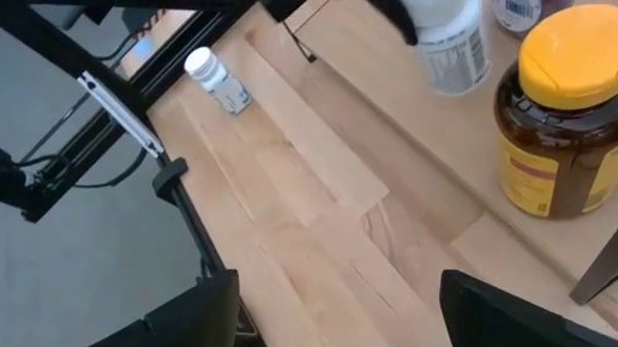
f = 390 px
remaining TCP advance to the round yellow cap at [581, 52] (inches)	3.6
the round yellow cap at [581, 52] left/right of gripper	right
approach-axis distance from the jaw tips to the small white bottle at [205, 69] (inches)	15.9
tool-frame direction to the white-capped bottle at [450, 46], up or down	up
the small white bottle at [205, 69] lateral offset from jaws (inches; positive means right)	-5.3
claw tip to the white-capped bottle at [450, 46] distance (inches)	8.6
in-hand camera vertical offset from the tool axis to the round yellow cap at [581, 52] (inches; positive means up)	+2.5
